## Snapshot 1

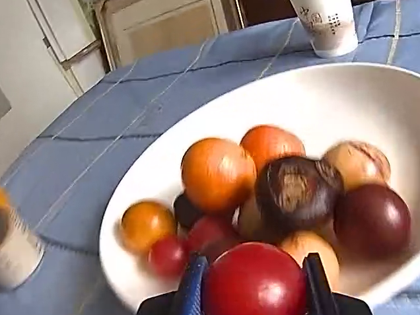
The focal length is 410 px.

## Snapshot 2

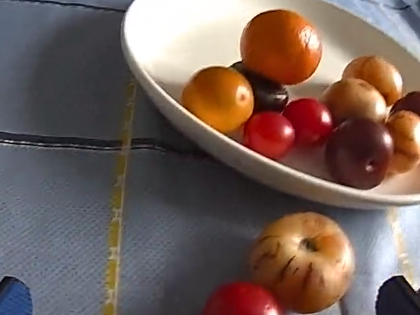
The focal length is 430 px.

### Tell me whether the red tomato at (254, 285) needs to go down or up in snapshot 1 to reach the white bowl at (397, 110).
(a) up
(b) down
a

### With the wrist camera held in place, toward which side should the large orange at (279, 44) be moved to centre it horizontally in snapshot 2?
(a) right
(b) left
b

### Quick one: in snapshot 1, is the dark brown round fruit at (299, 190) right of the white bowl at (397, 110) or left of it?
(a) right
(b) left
b

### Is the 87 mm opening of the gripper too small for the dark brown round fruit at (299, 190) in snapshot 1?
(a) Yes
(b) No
b

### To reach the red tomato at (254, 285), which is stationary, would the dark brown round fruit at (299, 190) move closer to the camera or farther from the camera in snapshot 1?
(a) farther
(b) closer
b

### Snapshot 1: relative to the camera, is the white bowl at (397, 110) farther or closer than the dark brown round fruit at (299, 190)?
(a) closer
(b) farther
b

